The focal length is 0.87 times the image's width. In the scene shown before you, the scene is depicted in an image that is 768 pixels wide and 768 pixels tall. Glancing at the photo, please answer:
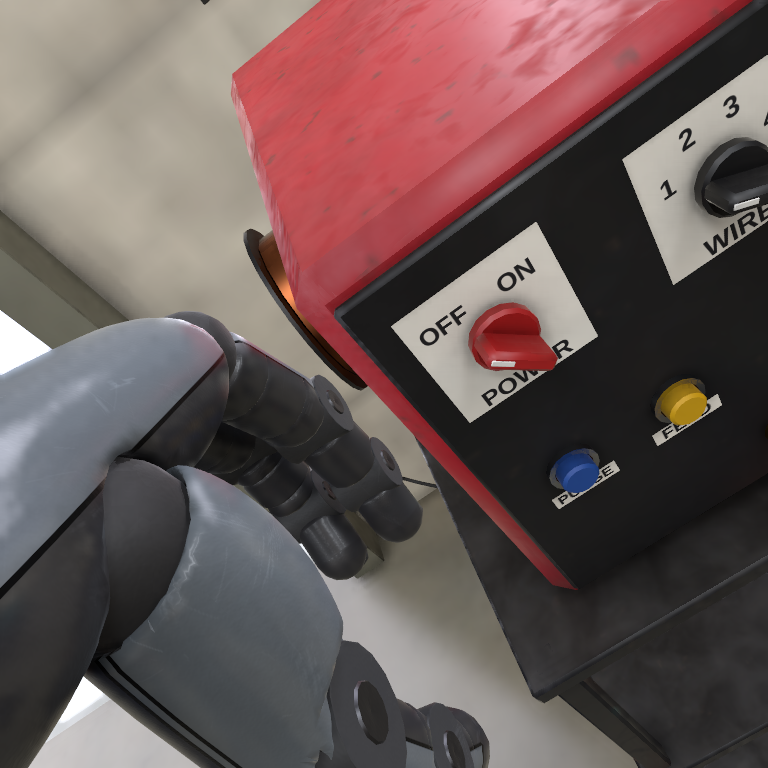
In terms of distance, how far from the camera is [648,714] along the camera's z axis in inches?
30.00

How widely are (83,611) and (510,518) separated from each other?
43.2 cm

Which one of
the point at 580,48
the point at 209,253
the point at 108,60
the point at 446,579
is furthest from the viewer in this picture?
the point at 446,579

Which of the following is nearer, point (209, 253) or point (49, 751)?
point (209, 253)

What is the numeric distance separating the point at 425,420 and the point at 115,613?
0.326m

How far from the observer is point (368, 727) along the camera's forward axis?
0.101 metres

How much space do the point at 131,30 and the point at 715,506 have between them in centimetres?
103.2

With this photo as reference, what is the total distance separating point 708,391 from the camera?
444 millimetres

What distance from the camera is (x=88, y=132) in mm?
1091

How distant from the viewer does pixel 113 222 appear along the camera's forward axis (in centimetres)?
118.2

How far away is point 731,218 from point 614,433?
0.150 metres

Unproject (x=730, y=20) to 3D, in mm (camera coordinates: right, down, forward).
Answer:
(158, -165, 306)

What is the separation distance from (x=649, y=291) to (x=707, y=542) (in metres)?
0.254

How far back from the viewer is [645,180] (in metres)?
0.339

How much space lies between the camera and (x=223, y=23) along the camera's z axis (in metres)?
1.052

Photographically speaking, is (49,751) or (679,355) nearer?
(679,355)

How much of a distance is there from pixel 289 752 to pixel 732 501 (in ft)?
1.763

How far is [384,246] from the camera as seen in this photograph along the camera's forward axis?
335mm

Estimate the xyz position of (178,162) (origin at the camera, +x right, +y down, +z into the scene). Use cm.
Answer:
(-35.2, -37.9, 115.2)

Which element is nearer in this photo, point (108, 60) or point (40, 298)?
point (108, 60)

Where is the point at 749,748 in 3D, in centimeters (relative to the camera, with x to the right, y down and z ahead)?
(53.3, 53.1, 98.1)

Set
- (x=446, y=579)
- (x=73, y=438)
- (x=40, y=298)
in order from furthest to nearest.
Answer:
(x=446, y=579) → (x=40, y=298) → (x=73, y=438)

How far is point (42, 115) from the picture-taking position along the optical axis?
1061mm
